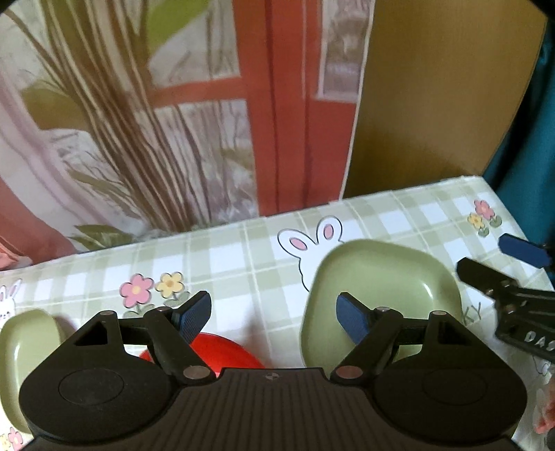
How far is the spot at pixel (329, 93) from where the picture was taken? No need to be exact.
20 cm.
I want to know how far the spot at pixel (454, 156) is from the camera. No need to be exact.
31 cm.
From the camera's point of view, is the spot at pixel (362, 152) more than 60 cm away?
No.
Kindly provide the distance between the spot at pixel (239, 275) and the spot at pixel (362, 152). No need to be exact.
20 cm.
